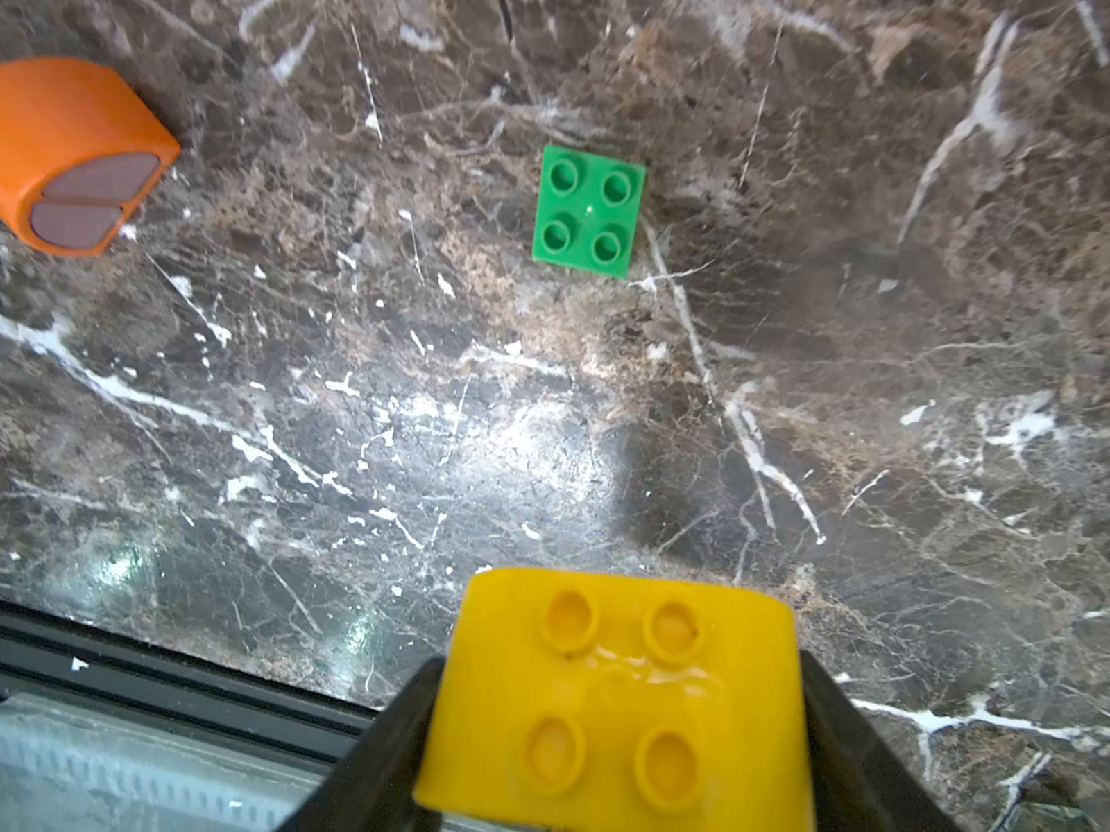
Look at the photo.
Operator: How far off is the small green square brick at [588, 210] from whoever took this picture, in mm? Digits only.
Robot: 145
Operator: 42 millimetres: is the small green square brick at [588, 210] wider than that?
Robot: No.
